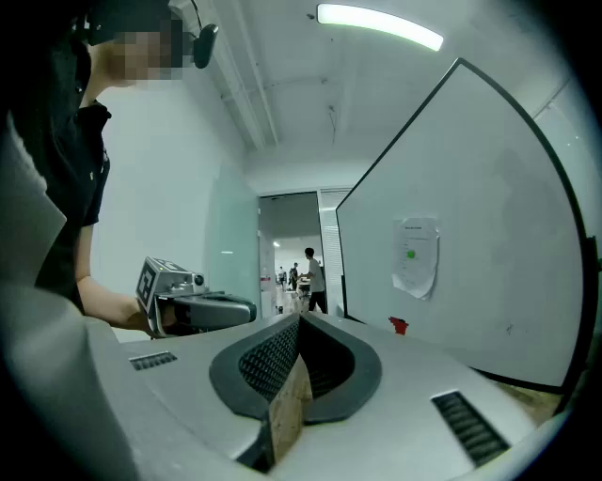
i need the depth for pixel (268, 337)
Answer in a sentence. Along the camera's viewing axis, pixel (268, 337) is 2.8 in out.
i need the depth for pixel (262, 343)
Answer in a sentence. Along the camera's viewing axis, pixel (262, 343) is 2.5 in out.
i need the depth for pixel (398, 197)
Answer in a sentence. Along the camera's viewing axis, pixel (398, 197) is 20.2 in out.
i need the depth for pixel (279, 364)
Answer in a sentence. Along the camera's viewing axis, pixel (279, 364) is 2.9 in out.
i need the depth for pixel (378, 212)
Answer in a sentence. Along the camera's viewing axis, pixel (378, 212) is 25.6 in out.
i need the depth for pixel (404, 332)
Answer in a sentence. Along the camera's viewing axis, pixel (404, 332) is 17.4 in out.
